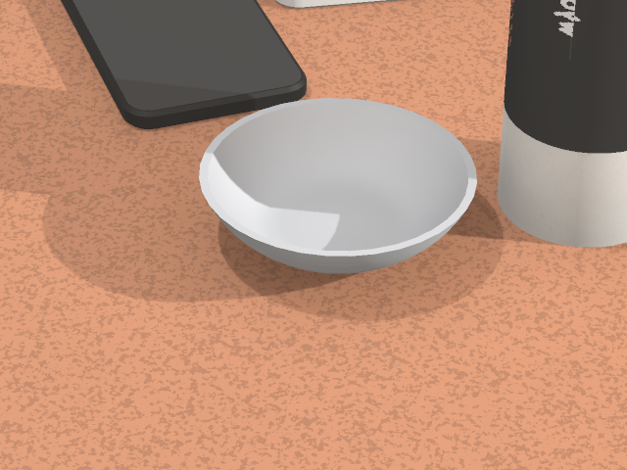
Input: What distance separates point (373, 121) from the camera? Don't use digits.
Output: Eight hundred seventy-two millimetres.
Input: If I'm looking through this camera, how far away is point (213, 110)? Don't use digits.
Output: Nine hundred four millimetres.
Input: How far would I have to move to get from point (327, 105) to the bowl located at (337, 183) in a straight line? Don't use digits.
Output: Twenty-nine millimetres.
